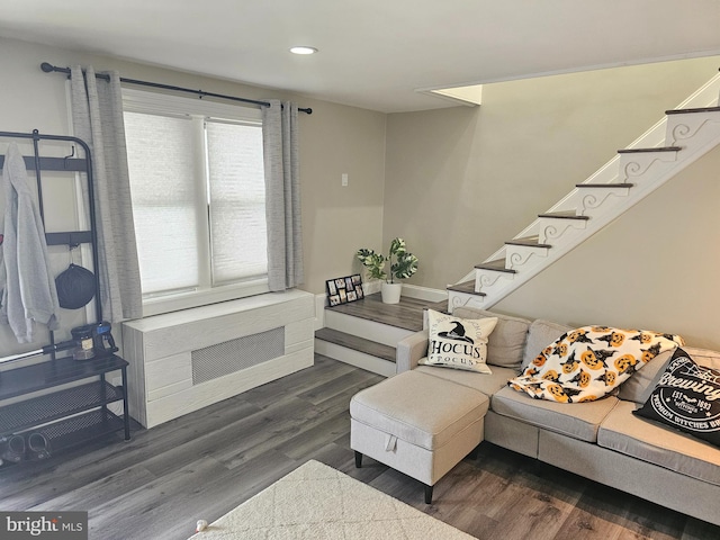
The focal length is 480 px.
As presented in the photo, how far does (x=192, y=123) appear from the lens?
11.8ft

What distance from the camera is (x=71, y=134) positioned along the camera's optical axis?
296cm

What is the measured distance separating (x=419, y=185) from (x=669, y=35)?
286 cm

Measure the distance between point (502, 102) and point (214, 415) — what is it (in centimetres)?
363

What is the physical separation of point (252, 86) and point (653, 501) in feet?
12.5

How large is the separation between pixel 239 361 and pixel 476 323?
1.84m

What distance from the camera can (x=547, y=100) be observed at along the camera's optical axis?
165 inches

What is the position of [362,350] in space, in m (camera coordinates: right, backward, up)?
(0.02, -4.27, -0.71)

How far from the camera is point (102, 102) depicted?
120 inches

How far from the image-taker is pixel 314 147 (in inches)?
179

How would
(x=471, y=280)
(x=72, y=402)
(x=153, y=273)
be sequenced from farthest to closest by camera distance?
(x=471, y=280) > (x=153, y=273) > (x=72, y=402)

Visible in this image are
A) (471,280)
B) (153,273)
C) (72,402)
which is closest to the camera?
(72,402)

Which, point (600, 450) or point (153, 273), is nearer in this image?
point (600, 450)

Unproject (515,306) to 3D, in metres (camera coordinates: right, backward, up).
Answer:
(1.14, -3.54, -0.27)

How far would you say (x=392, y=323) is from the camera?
171 inches

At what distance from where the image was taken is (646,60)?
2.94 meters

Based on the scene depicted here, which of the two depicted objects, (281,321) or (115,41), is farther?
(281,321)

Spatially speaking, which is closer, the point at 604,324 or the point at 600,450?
the point at 600,450

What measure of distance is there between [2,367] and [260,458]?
1579 millimetres

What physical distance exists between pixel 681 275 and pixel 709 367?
22.7 inches

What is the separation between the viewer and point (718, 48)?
2.72 metres

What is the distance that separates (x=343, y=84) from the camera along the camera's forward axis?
382cm

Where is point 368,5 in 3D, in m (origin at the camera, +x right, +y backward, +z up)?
(0.04, -2.07, 1.13)
